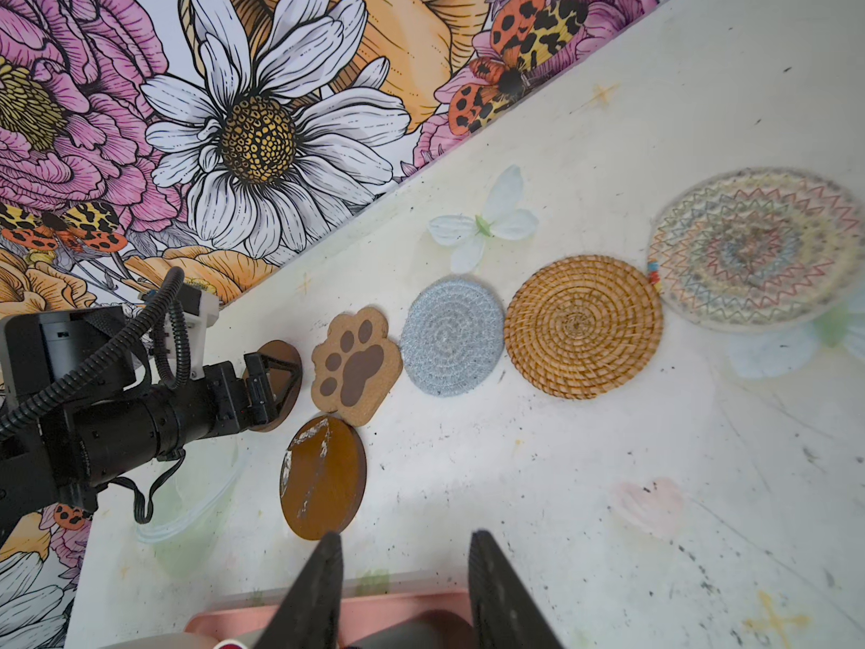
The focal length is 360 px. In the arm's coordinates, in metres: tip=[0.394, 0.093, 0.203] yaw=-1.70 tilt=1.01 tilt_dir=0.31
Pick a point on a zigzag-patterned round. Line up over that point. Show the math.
Zigzag-patterned round: pixel (762, 242)
Where the gripper would land: (563, 525)
Gap right in the image ~ 0.145 m
Gap up in the image ~ 0.153 m
Image right, in the arm's axes = (cos(yaw), sin(yaw)) = (cos(-1.70), sin(-1.70)) = (-0.129, -0.992)
Image up, in the arm's axes = (-sin(yaw), cos(yaw)) = (0.992, -0.129)
Move = gap right * image right + gap up * image up = 0.145 * (-0.129, -0.992) + 0.153 * (0.992, -0.129) = (0.133, -0.164) m
New position = tip + move = (0.394, 0.093) + (0.133, -0.164) = (0.527, -0.071) m
Distance to move = sqrt(0.133**2 + (-0.164)**2) = 0.211 m
Already lined up (within 0.02 m)? 0.211 >= 0.02, so no
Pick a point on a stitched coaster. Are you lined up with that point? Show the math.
Stitched coaster: pixel (452, 339)
Where the gripper would land: (563, 525)
Gap right in the image ~ -0.069 m
Gap up in the image ~ 0.142 m
Image right, in the arm's axes = (cos(yaw), sin(yaw)) = (cos(-1.70), sin(-1.70)) = (-0.129, -0.992)
Image up, in the arm's axes = (-sin(yaw), cos(yaw)) = (0.992, -0.129)
Move = gap right * image right + gap up * image up = -0.069 * (-0.129, -0.992) + 0.142 * (0.992, -0.129) = (0.150, 0.050) m
New position = tip + move = (0.394, 0.093) + (0.150, 0.050) = (0.544, 0.143) m
Distance to move = sqrt(0.150**2 + 0.050**2) = 0.158 m
Lined up (within 0.02 m)? 0.158 >= 0.02, so no
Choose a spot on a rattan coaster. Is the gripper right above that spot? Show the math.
Rattan coaster: pixel (585, 312)
Where the gripper would land: (563, 525)
Gap right in the image ~ 0.041 m
Gap up in the image ~ 0.136 m
Image right, in the arm's axes = (cos(yaw), sin(yaw)) = (cos(-1.70), sin(-1.70)) = (-0.129, -0.992)
Image up, in the arm's axes = (-sin(yaw), cos(yaw)) = (0.992, -0.129)
Move = gap right * image right + gap up * image up = 0.041 * (-0.129, -0.992) + 0.136 * (0.992, -0.129) = (0.130, -0.058) m
New position = tip + move = (0.394, 0.093) + (0.130, -0.058) = (0.524, 0.035) m
Distance to move = sqrt(0.130**2 + (-0.058)**2) = 0.142 m
Lined up (within 0.02 m)? 0.142 >= 0.02, so no
